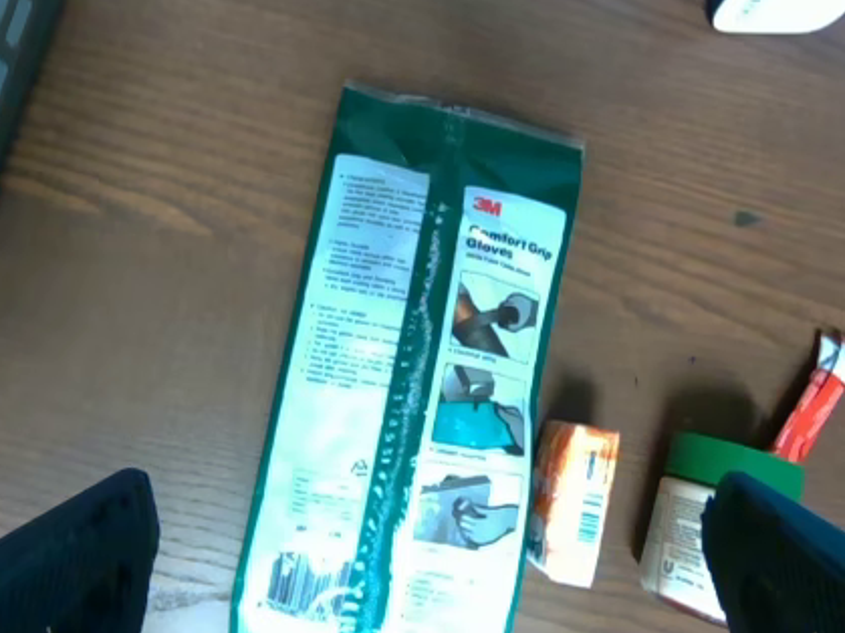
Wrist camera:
- Would the small orange box at column 575, row 466 turn out narrow enough for fingers spreading to 18 mm? Reply YES or NO.
= NO
- Imagine someone sliding the green glove package at column 384, row 547 over to the small orange box at column 575, row 466. Right or left, in the image?
= right
